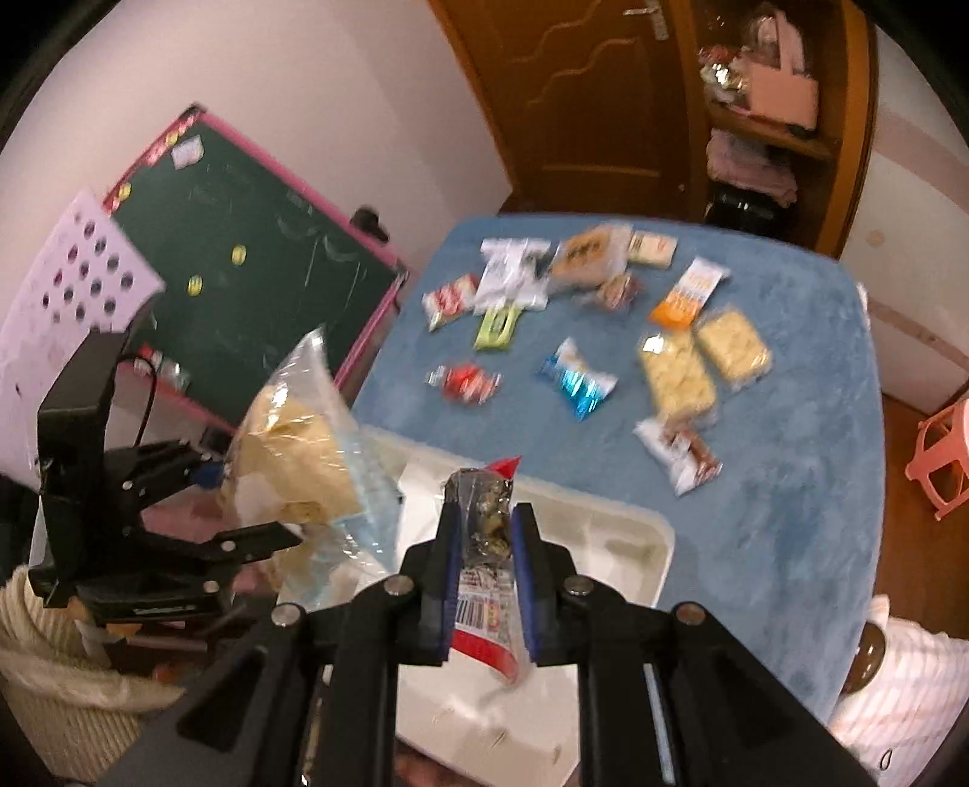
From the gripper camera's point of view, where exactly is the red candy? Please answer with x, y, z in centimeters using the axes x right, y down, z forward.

(-2.0, -3.8, 40.7)

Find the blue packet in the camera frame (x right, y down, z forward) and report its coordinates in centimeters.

(9.6, -3.9, 37.1)

